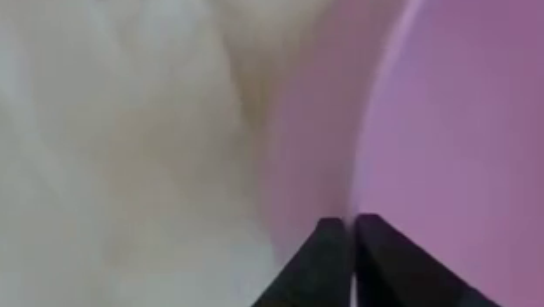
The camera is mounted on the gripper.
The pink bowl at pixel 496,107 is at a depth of 17.9 cm.
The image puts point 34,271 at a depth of 20.5 cm.
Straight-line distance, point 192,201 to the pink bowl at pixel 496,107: 11.1 cm.
